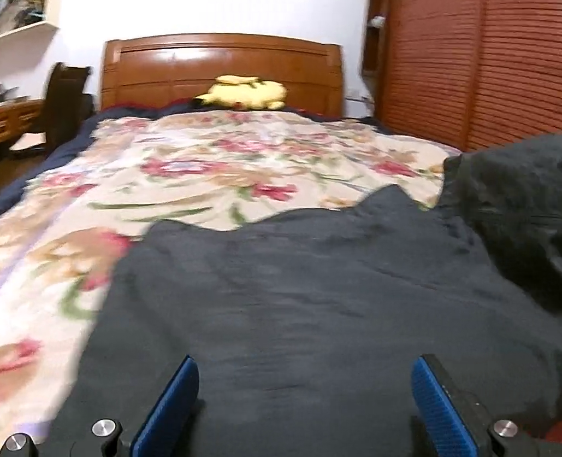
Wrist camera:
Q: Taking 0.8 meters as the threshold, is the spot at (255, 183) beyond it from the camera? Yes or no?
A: no
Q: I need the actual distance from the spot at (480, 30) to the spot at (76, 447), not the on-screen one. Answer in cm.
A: 146.8 centimeters
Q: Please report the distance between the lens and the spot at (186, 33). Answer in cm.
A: 166.4 centimeters
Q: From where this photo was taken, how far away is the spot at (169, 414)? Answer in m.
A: 0.082 meters
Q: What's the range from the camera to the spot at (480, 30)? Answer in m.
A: 0.972 meters
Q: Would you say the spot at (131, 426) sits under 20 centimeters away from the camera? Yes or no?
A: yes
